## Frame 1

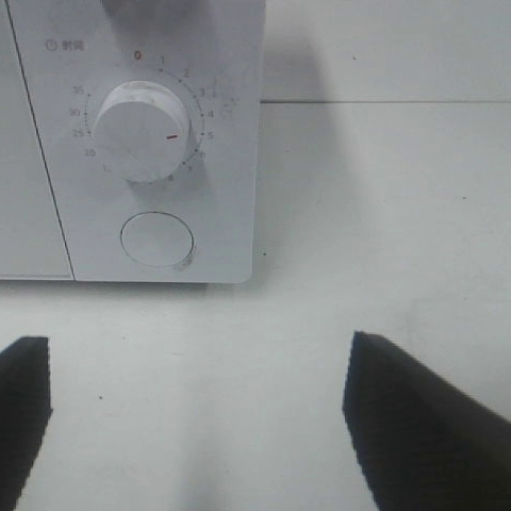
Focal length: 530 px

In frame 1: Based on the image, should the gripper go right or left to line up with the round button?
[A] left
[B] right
[A]
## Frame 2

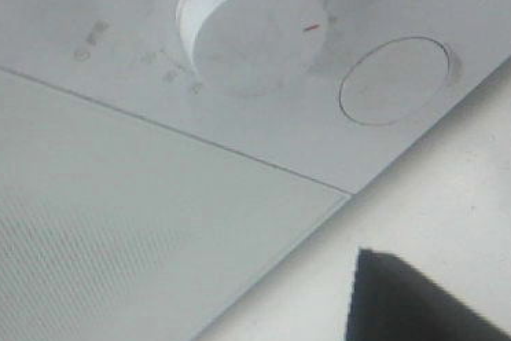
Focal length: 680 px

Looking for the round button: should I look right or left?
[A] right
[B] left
[A]
